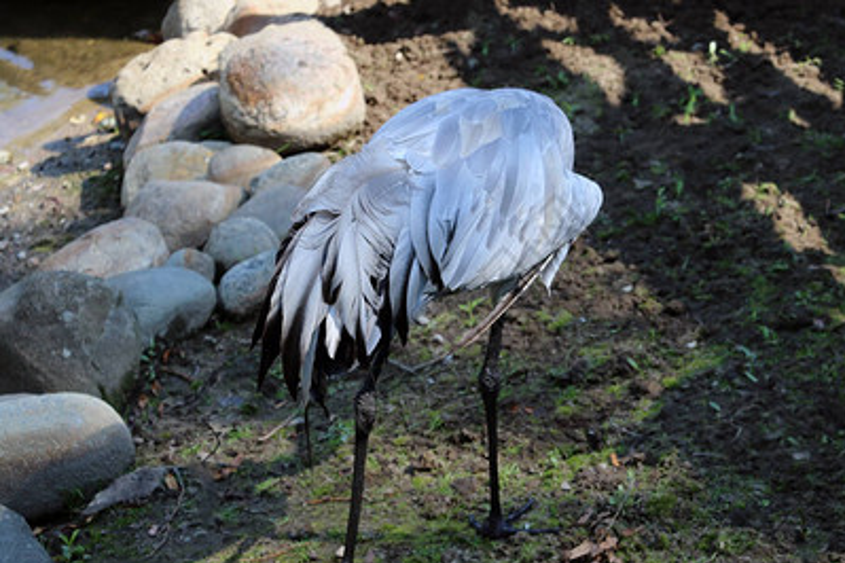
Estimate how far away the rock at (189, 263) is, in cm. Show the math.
Edge pixels: (168, 256), (216, 272)
True size: about 25.3 cm
Size in the image = sqrt((216 - 168)^2 + (272 - 256)^2) = 51 px
Focal length: about 2090 px
Distance = focal length * true size / size in the image = 2090 * 25.3 / 51 = 1036.8 cm
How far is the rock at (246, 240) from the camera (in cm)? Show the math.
Edge pixels: (204, 252), (269, 226)
True size: about 36.1 cm
Size in the image = sqrt((269 - 204)^2 + (252 - 226)^2) = 70 px
Distance = focal length * true size / size in the image = 2090 * 36.1 / 70 = 1077.8 cm
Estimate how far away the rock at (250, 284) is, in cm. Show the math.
Edge pixels: (265, 251), (239, 318)
True size: about 35.5 cm
Size in the image = sqrt((265 - 239)^2 + (318 - 251)^2) = 72 px
Distance = focal length * true size / size in the image = 2090 * 35.5 / 72 = 1030.5 cm
